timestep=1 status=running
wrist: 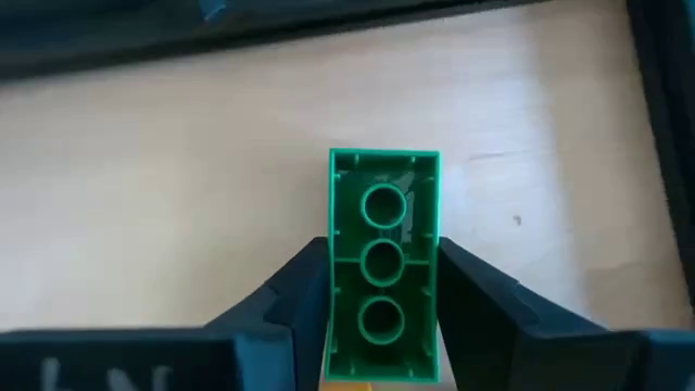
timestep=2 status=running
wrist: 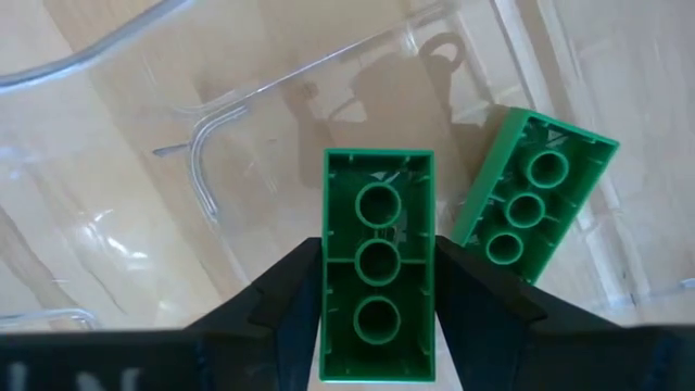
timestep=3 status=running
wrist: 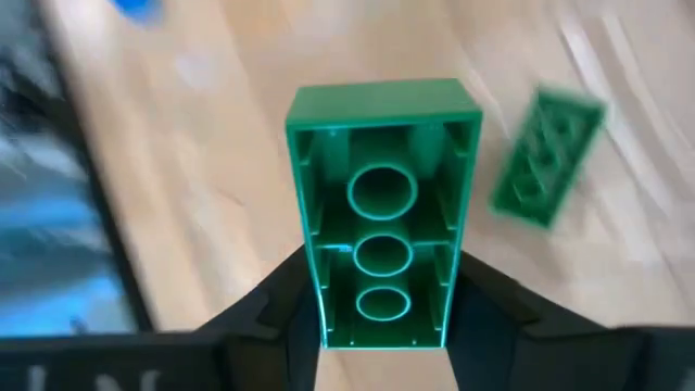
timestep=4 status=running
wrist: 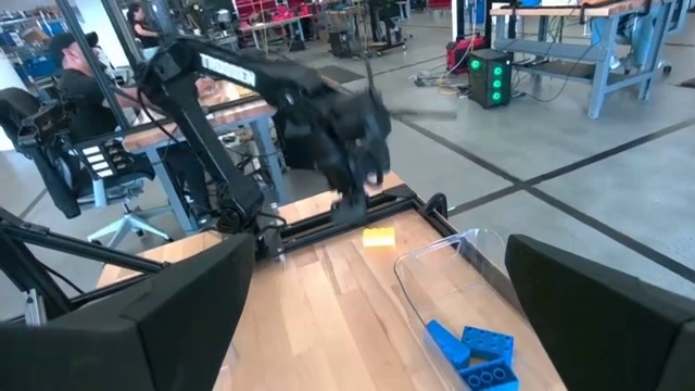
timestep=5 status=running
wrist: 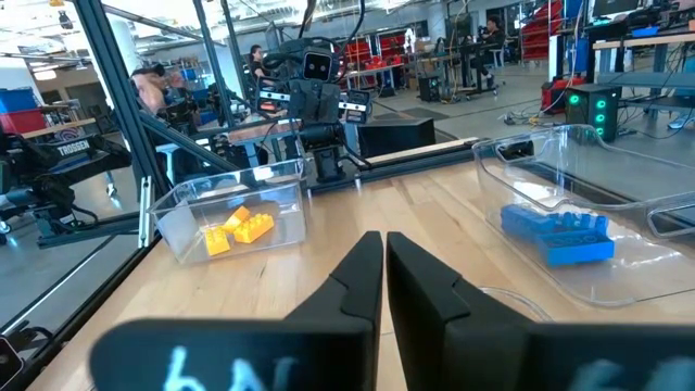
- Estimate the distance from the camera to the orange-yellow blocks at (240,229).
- 53 centimeters.
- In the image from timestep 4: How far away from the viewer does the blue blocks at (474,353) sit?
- 46 centimeters.
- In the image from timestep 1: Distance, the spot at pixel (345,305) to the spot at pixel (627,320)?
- 10 centimeters.
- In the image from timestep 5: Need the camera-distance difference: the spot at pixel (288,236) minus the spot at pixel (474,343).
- 49 centimeters.
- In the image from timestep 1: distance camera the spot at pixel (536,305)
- 6 centimeters.
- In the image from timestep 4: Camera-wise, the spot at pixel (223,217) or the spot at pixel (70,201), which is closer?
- The spot at pixel (223,217).
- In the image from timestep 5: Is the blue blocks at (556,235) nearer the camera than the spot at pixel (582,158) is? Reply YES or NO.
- YES.
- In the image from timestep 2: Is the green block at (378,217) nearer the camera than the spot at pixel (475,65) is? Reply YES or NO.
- YES.
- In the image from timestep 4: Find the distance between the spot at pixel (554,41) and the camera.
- 332 centimeters.
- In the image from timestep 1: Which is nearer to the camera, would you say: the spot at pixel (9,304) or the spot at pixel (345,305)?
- The spot at pixel (345,305).
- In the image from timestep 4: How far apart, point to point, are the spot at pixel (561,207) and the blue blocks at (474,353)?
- 191 centimeters.
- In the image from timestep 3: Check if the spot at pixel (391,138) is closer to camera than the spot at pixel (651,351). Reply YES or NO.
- NO.
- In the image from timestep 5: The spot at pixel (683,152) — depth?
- 267 centimeters.
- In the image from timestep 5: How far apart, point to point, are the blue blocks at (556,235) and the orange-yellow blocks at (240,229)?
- 42 centimeters.
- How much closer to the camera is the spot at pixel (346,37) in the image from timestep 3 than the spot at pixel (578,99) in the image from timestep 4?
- 313 centimeters.
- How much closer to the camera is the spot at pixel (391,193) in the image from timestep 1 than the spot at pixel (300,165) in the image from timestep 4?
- 282 centimeters.
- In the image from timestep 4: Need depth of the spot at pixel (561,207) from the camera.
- 203 centimeters.
